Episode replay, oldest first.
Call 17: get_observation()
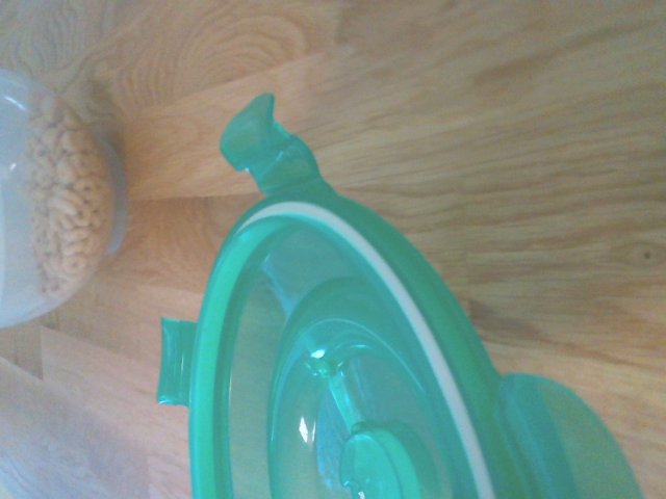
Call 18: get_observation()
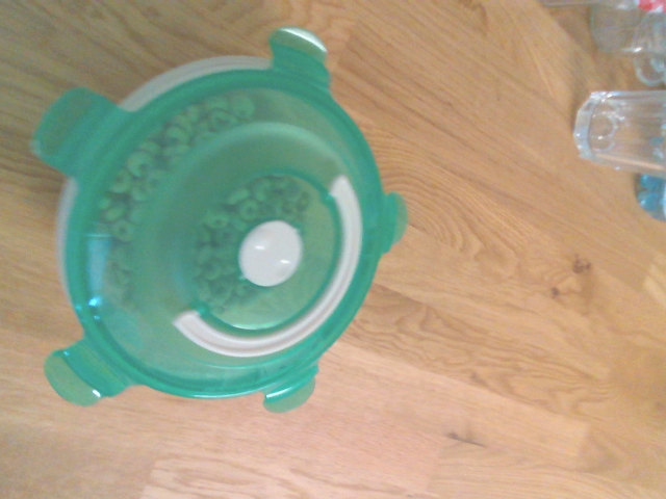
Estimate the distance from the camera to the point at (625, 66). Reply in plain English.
Relative to the camera, the point at (625, 66) sits at a depth of 0.600 m.
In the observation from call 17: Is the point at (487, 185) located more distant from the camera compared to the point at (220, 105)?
nope
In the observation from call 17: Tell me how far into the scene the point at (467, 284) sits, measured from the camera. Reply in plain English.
The distance between the lens and the point at (467, 284) is 0.202 m.
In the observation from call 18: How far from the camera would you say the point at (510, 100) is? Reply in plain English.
The distance from the camera to the point at (510, 100) comes out to 0.523 m.
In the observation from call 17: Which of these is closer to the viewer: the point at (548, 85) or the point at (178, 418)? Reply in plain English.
Comparing the point at (548, 85) and the point at (178, 418), the smaller distance from the camera belongs to the point at (548, 85).
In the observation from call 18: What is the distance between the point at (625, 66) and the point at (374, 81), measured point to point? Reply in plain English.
In the real scene, the point at (625, 66) and the point at (374, 81) are separated by 0.297 m, point to point.
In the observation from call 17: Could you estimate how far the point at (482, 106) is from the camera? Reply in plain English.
The photo places the point at (482, 106) at a depth of 0.190 m.
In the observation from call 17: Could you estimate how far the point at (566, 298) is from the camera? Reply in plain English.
The photo places the point at (566, 298) at a depth of 0.177 m.
